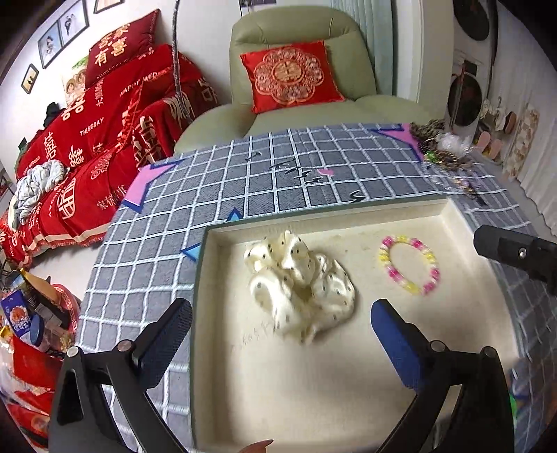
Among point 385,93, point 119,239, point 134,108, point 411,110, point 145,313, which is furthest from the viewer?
point 385,93

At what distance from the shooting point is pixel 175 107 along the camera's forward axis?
72.4 cm

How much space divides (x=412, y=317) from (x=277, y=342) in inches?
4.85

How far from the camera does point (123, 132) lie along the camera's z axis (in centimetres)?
75.2

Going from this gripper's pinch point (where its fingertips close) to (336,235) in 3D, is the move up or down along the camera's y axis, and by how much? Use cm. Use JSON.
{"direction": "up", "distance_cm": 3.8}

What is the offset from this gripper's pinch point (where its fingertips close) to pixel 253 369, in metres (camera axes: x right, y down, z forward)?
(-0.022, 0.073, 0.022)

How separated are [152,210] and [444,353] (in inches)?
15.01

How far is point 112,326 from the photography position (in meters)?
0.186

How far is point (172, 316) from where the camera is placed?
0.283 feet

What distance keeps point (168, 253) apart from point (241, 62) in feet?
3.563

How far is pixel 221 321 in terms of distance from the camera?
0.181 metres

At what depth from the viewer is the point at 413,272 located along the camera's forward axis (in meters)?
0.185

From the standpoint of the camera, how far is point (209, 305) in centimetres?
18.3

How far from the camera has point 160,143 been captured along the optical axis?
708mm

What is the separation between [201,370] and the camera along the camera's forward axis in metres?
0.139

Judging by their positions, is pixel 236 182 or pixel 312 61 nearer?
pixel 236 182

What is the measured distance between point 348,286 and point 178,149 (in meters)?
0.686

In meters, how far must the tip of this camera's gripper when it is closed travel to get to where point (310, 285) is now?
0.048

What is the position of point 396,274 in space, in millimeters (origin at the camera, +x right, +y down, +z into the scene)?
(112, 35, 185)

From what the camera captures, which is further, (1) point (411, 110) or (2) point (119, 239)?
(1) point (411, 110)

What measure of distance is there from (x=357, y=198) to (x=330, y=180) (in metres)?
0.049

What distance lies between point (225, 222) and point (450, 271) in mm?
248

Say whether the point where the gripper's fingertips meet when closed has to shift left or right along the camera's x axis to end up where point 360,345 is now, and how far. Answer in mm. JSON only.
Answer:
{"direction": "right", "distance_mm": 66}

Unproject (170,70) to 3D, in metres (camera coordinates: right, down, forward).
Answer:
(-0.572, -0.866, 0.745)

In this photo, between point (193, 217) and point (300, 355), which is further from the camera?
point (193, 217)

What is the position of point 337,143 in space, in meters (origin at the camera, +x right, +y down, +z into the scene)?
(0.102, -0.171, 0.353)

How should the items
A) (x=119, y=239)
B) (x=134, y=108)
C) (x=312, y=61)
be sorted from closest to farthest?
1. (x=119, y=239)
2. (x=134, y=108)
3. (x=312, y=61)
